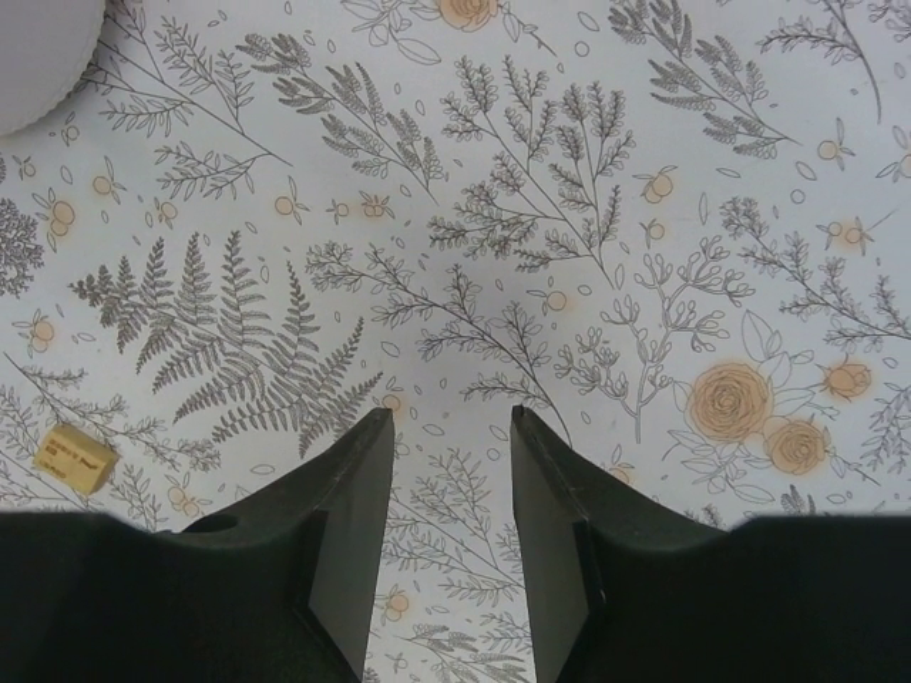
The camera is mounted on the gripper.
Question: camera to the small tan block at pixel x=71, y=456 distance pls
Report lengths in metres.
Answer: 0.274 metres

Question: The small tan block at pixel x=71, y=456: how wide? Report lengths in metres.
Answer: 0.024 metres

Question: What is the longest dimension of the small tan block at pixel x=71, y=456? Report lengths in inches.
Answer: 1.3 inches

